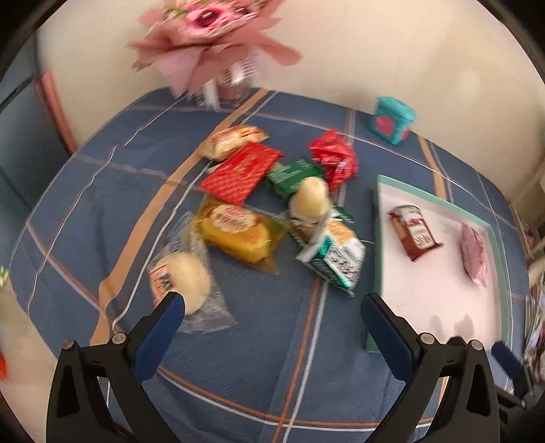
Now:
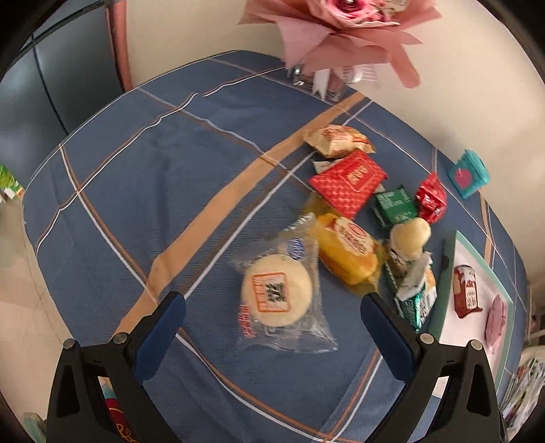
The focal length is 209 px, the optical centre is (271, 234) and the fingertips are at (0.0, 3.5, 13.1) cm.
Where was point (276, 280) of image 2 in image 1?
[164, 272]
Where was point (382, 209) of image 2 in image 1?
[276, 184]
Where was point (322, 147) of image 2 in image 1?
[212, 153]
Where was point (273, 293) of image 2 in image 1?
[165, 283]
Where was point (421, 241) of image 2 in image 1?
[315, 198]
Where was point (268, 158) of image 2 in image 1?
[172, 181]
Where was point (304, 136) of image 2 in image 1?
[200, 150]
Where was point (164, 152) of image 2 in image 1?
[98, 204]
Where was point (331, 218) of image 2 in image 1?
[209, 210]
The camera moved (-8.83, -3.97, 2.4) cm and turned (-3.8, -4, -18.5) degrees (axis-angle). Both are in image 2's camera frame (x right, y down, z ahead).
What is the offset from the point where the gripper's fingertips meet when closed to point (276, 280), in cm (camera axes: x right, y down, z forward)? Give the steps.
Match in image 1: (164, 272)
Lens distortion: too large to triangulate
Depth by eye: about 14.5 cm
Right of the camera = (x - centre x) * depth / focal length = (276 - 271) * 14.5 / 209 = 0.3 cm
Down from the camera = (y - centre y) * depth / focal length = (280 - 234) * 14.5 / 209 = 3.2 cm
Offset = (right, down, depth) - fingertips = (0.3, 3.2, 14.5) - (0.0, 3.5, 13.1) = (0.3, -0.3, 1.4) cm
Is that point where the fingertips would close? maybe
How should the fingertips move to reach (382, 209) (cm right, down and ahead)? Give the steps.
Match in image 1: (276, 184)
Lens distortion: too large to triangulate
Depth by eye: about 22.4 cm
Right of the camera: about 13.3 cm
Down from the camera: about -3.0 cm
Offset = (right, down, depth) - fingertips = (13.3, -3.0, 22.4) - (0.0, 3.5, 13.1) = (13.3, -6.5, 9.3) cm
Is that point where the fingertips would close? no
